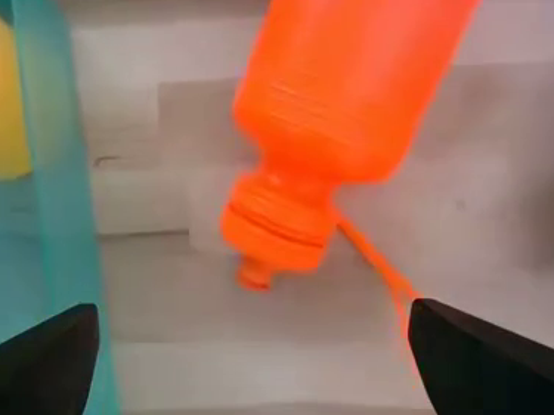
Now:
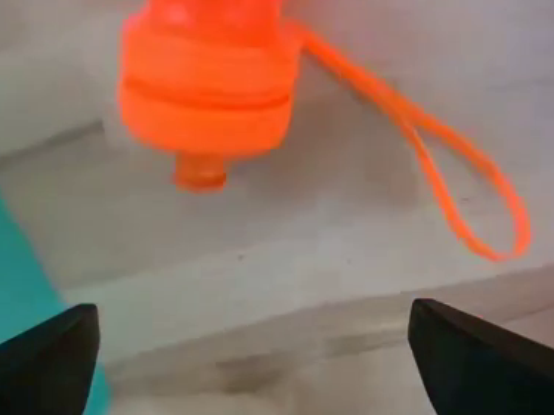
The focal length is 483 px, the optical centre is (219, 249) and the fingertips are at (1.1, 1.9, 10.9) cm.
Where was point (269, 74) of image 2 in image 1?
[318, 227]
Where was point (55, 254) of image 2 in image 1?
[120, 311]
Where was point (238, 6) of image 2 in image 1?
[309, 184]
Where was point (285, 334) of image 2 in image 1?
out of view
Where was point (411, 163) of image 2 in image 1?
[390, 312]
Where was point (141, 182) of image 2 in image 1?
[202, 276]
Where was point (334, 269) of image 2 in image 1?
[323, 375]
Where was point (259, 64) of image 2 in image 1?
[313, 219]
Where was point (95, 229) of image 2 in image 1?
[157, 301]
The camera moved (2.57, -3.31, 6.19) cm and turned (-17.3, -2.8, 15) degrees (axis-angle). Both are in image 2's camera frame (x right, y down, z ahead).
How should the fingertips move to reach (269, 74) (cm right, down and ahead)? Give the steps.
Same point in image 1: (318, 227)
Lens distortion: small
Corrected for the turn = (318, 227) rotated by (17.3, 2.8, -15) degrees = (321, 43)
Parallax in x = 321 − 269 = 52 px
Pixels from centre = 321 − 219 = 102 px
Depth = (focal length × move right − pixels from centre × move ahead) ÷ parallax = (483 × 2.57 − 102 × 6.19) ÷ 52 = (1241.31 − 631.38) ÷ 52 = 609.93 ÷ 52 = 11.7 cm
Right of the camera = (x − centre x) × depth ÷ focal length = (269 − 219) × 11.7 ÷ 483 = 1.2 cm
Down from the camera = (y − centre y) × depth ÷ focal length = (74 − 249) × 11.7 ÷ 483 = -4.2 cm
Offset = (right, down, depth) − fingertips = (1.2, -4.2, 11.7) − (1.1, 1.9, 10.9) = (0.1, -6.1, 0.8) cm
Would closing now pinch that exact spot? no
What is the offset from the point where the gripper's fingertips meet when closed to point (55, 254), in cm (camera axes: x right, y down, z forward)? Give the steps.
Same point in image 1: (120, 311)
Lens distortion: small
Corrected for the turn = (120, 311) rotated by (17.3, 2.8, -15) degrees = (144, 186)
Parallax in x = 144 − 55 = 89 px
Pixels from centre = 144 − 219 = -75 px
Depth = (focal length × move right − pixels from centre × move ahead) ÷ parallax = (483 × 2.57 − (-75) × 6.19) ÷ 89 = (1241.31 − (-464.25)) ÷ 89 = 1705.56 ÷ 89 = 19.2 cm
Right of the camera = (x − centre x) × depth ÷ focal length = (55 − 219) × 19.2 ÷ 483 = -6.5 cm
Down from the camera = (y − centre y) × depth ÷ focal length = (254 − 249) × 19.2 ÷ 483 = 0.2 cm
Offset = (right, down, depth) − fingertips = (-6.5, 0.2, 19.2) − (1.1, 1.9, 10.9) = (-7.6, -1.7, 8.3) cm
Would closing now pinch that exact spot? no
